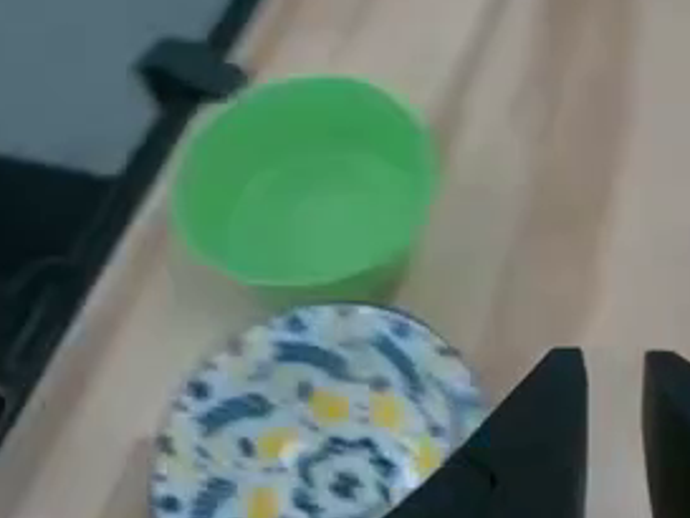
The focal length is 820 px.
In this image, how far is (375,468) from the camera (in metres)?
0.35

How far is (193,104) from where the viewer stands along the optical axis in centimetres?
48.5

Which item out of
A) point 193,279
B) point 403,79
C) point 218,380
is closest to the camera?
point 218,380

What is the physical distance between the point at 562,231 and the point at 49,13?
347 millimetres

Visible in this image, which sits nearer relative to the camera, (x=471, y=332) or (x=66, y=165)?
(x=471, y=332)

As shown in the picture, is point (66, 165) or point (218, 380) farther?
point (66, 165)

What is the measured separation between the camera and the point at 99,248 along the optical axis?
0.44 m

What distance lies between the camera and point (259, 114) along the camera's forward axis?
16.74 inches

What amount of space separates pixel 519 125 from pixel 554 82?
3.9 cm

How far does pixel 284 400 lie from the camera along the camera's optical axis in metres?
0.36

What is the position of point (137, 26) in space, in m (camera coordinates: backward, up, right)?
(-0.531, 0.140, -0.120)

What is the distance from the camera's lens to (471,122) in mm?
452

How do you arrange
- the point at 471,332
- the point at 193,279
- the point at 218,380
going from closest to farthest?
the point at 218,380, the point at 471,332, the point at 193,279

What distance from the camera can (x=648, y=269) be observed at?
38.6cm

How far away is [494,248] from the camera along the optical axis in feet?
1.33

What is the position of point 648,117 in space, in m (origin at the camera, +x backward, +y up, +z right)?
(-0.435, 0.079, 0.167)

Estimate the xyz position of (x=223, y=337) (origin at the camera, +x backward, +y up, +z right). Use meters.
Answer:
(-0.406, -0.036, -0.053)

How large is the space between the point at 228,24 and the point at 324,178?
139 millimetres

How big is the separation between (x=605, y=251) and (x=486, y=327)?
7.2cm

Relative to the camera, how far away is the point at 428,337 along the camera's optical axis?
1.073 feet

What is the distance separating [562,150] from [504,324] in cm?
11.0

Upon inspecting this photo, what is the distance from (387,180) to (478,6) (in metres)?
0.14

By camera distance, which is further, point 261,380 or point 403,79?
point 403,79
